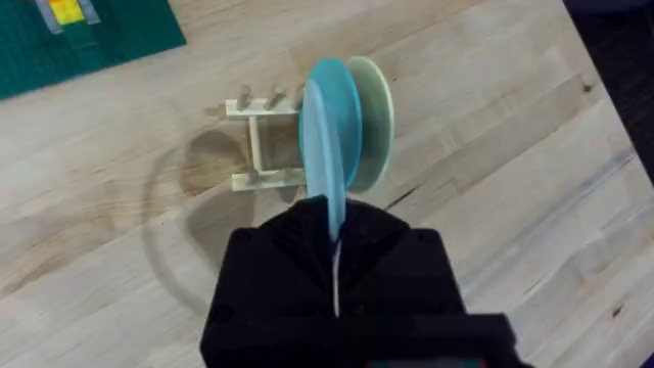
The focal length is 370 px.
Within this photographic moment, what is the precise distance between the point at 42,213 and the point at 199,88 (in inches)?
6.45

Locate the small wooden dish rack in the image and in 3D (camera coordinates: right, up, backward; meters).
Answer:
[258,144], at (-0.068, 0.032, -0.348)

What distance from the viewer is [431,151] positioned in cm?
41.1

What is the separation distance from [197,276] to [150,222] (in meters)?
0.062

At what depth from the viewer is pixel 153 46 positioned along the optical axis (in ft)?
1.100

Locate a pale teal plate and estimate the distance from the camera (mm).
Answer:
(377, 122), 281 mm

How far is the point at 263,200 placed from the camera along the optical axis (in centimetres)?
35.3

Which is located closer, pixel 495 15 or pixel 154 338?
pixel 154 338

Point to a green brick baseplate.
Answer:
[93, 42]

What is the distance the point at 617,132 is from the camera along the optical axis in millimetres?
496

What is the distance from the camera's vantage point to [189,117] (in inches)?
13.42

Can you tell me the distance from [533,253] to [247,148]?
0.348 metres

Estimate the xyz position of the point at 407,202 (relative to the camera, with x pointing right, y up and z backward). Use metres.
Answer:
(0.080, -0.026, -0.396)

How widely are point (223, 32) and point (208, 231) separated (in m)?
0.189

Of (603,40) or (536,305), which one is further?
(603,40)

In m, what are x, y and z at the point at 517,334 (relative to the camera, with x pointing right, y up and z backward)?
(0.210, -0.177, -0.422)

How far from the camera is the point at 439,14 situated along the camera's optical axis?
430 mm

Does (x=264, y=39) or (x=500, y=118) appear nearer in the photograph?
(x=264, y=39)

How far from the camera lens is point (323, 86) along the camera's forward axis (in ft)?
0.989

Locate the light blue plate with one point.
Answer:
(329,127)

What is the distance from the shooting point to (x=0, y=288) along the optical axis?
28.9 centimetres
